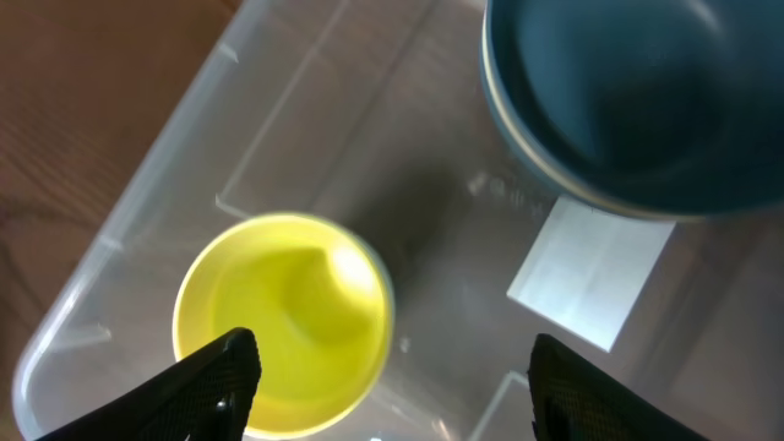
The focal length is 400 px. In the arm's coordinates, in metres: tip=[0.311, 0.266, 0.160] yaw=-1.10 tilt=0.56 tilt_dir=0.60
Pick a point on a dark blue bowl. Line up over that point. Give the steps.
Dark blue bowl: pixel (635, 85)
Going straight down, the gripper lands at: (409, 304)
Gap right in the image ≈ 0.135 m
Gap up in the image ≈ 0.132 m
Image right, in the arm's axes = (cos(yaw), sin(yaw)) = (cos(-1.10), sin(-1.10)) = (0.454, -0.891)
Image up, in the arm's axes = (-sin(yaw), cos(yaw)) = (0.891, 0.454)
Move = gap right × image right + gap up × image up = 0.135 × (0.454, -0.891) + 0.132 × (0.891, 0.454) = (0.179, -0.060) m
Target = tip + move = (0.311, 0.266) + (0.179, -0.060) = (0.490, 0.206) m
Distance to move = √(0.179² + (-0.060)²) = 0.189 m
Lined up before moving (within 0.02 m)? 0.189 ≥ 0.02, so no
